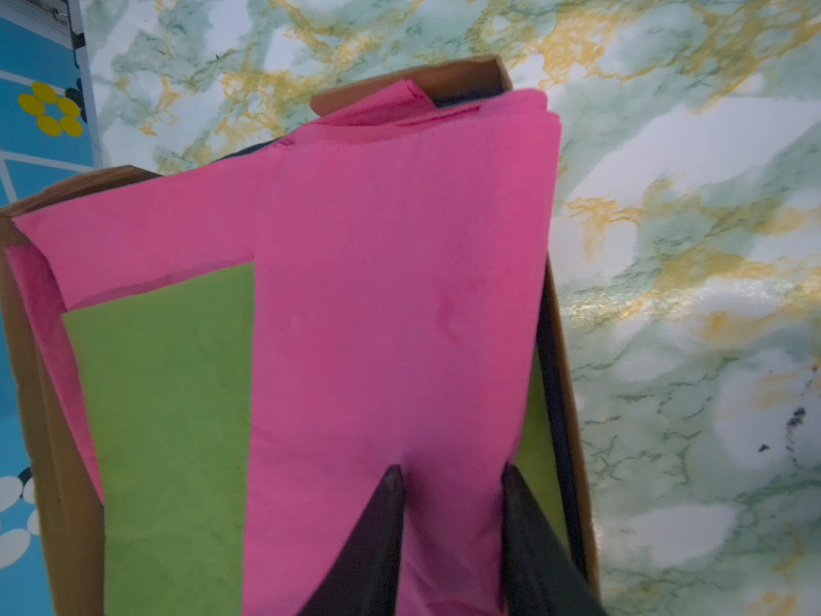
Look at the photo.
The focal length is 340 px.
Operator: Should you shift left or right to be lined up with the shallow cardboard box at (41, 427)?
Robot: Left.
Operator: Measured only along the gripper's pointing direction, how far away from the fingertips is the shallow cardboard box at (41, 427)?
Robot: Roughly 4.1 cm ahead of the tips.
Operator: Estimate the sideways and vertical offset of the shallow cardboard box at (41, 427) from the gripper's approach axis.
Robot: Move 16.6 cm to the left and 2.4 cm down.
